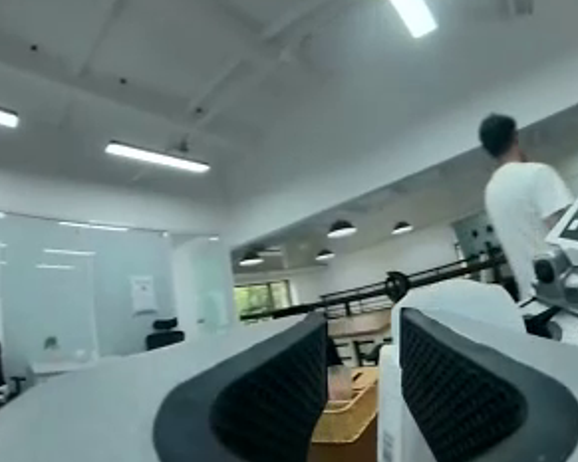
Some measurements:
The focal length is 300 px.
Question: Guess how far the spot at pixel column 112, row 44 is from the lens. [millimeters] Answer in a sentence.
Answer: The spot at pixel column 112, row 44 has a depth from the camera of 2586 mm.

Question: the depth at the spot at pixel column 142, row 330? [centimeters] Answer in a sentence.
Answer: The distance from the camera to the spot at pixel column 142, row 330 is 378.3 cm.

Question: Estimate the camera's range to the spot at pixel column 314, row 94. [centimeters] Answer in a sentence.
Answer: The spot at pixel column 314, row 94 sits 388.4 cm from the camera.

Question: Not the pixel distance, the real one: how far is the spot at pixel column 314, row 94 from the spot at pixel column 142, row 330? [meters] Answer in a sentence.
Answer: In the real scene, the spot at pixel column 314, row 94 and the spot at pixel column 142, row 330 are separated by 3.850 m, point to point.

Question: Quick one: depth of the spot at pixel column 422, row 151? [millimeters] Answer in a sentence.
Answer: The camera is separated from the spot at pixel column 422, row 151 by 3077 mm.

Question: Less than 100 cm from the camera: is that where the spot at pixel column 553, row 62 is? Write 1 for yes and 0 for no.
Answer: 0

